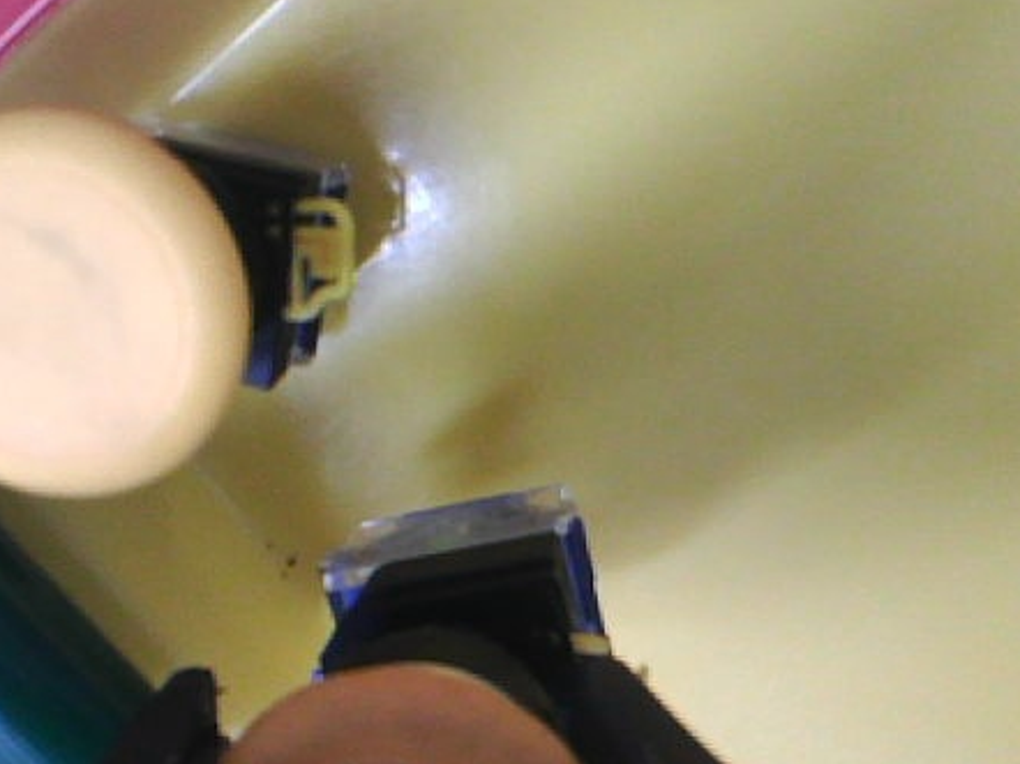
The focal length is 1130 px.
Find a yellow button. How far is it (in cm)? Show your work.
Location: (58, 298)
Endpoints: (58, 109), (58, 492)
Size in the image = 492 - 109 = 383 px
Physical size ≈ 3.9 cm
Distance from the camera = focal length × physical size / size in the image = 1130 × 3.9 / 383 = 11.5 cm
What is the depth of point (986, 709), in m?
0.196
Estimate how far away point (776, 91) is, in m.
0.172
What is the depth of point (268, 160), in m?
0.159
